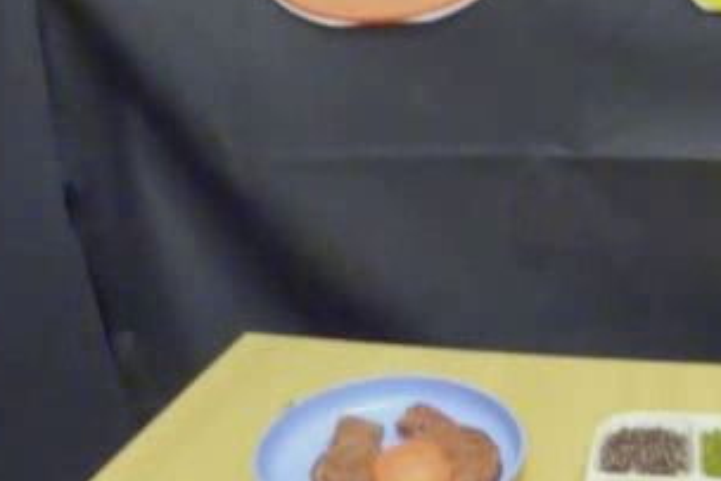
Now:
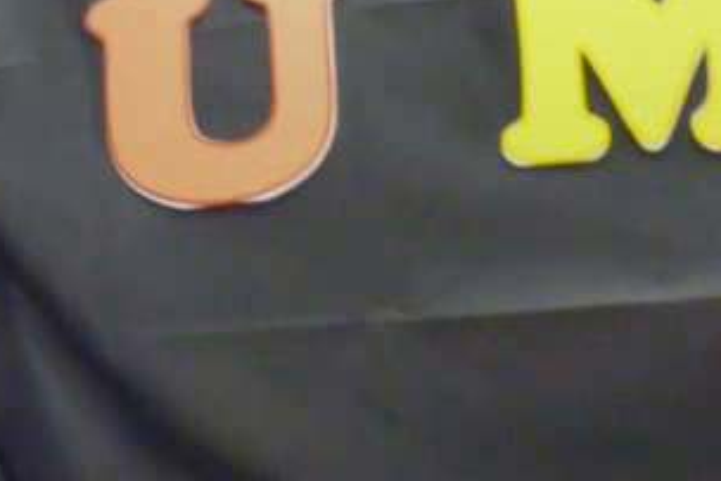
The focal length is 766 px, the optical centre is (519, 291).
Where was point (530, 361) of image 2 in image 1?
[702, 217]
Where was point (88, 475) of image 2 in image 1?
[198, 312]
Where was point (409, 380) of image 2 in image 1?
[571, 228]
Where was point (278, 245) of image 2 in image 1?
[437, 68]
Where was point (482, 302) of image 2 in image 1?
[660, 149]
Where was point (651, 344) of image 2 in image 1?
out of view
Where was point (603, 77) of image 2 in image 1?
out of view
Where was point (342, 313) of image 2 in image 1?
[507, 151]
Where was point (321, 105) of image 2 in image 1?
out of view
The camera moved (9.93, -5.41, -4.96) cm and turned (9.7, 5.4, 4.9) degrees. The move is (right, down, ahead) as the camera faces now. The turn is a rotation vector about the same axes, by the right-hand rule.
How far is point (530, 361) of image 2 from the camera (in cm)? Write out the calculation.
In image 1: (702, 217)
Lens distortion: too large to triangulate
Estimated depth ≈ 82.4 cm
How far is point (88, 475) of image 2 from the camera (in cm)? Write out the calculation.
In image 1: (198, 312)
Lens distortion: too large to triangulate
Estimated depth ≈ 81.6 cm
